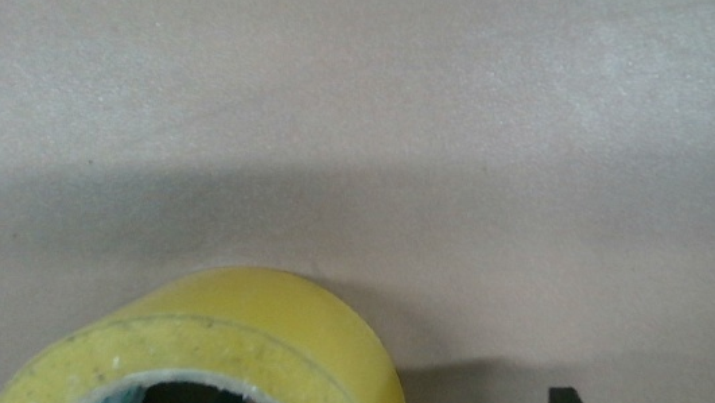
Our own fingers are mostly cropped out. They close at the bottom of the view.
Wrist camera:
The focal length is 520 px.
Prompt: teleop check: sideways distance from claw to the tape? A rough figure will do.
Response: 1 inch left

Prompt: image from the wrist: is it up or down to get on the tape
Response: Up

Prompt: Camera distance of the tape? A rough figure will do.
Response: 5 inches

